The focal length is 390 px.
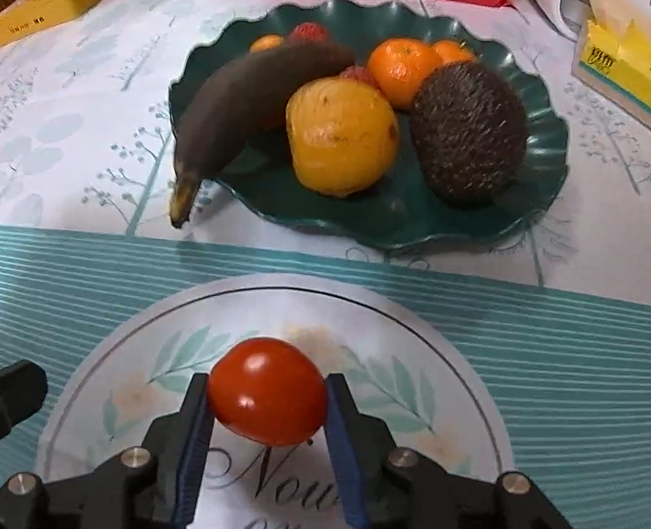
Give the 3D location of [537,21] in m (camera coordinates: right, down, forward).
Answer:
(0.266, -0.289, 0.344)

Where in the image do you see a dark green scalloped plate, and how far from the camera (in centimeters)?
[538,203], 16.6 centimeters

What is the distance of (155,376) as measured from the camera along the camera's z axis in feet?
0.47

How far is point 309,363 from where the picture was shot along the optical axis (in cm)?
11.2

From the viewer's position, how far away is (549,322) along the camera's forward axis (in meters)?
0.16

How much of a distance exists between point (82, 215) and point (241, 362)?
0.15m

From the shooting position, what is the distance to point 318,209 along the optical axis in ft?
0.55

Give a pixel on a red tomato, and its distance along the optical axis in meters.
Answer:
(268,391), 0.100 meters

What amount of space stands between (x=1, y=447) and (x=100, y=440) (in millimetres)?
61

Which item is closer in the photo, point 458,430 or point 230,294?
point 458,430

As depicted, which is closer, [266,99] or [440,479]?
[440,479]

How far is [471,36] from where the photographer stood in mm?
247

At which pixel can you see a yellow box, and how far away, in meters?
(45, 11), 0.334 meters

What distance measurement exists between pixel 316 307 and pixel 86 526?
125mm

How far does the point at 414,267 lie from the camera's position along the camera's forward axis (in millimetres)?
173

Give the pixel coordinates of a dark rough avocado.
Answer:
(468,134)

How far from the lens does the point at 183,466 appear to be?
0.07 meters

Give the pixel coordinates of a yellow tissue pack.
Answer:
(636, 71)

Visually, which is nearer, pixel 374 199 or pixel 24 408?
pixel 24 408

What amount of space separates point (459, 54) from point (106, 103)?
0.823ft

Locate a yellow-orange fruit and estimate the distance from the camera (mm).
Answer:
(342, 137), 149 mm

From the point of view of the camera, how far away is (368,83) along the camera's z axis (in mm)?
192

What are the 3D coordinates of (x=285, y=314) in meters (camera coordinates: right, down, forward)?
(-0.017, 0.021, 0.160)
